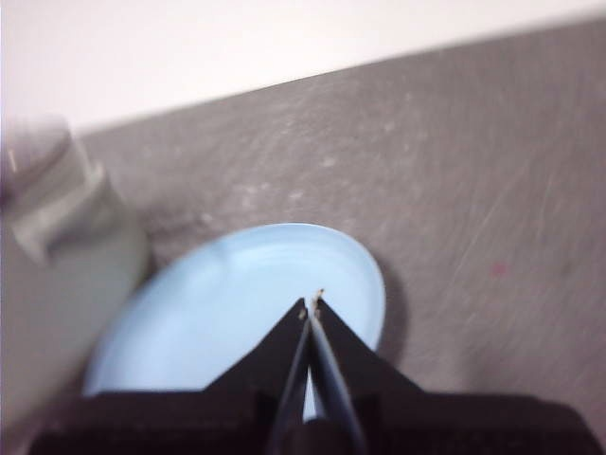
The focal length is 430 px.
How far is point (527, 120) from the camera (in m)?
0.410
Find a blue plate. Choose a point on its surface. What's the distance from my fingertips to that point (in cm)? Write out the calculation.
Where the fingertips would meet: pixel (310, 308), depth ≈ 13.4 cm
Blue plate: pixel (211, 305), depth ≈ 33.6 cm
Forward = object depth - fingertip depth = 33.6 - 13.4 = 20.2 cm
Right of the fingertips ≈ -7.8 cm
Down from the fingertips ≈ 3.7 cm
Distance = √(forward² + right² + down²) = √(20.2² + (-7.8)² + 3.7²) = 22.0 cm
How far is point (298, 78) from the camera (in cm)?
77.1
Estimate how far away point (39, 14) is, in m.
0.816
